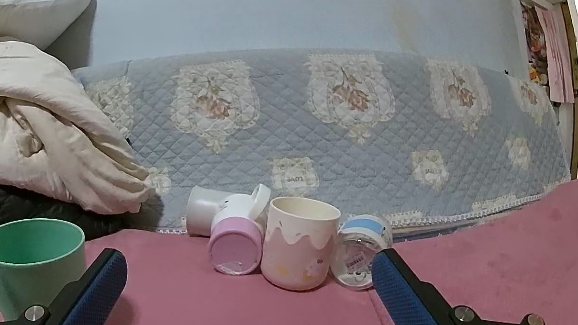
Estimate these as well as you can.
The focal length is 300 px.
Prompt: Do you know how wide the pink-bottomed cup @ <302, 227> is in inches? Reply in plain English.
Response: The pink-bottomed cup @ <302, 227> is roughly 3.1 inches across.

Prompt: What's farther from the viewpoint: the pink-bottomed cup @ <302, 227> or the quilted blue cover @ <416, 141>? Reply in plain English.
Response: Between the pink-bottomed cup @ <302, 227> and the quilted blue cover @ <416, 141>, the greater distance from the camera belongs to the quilted blue cover.

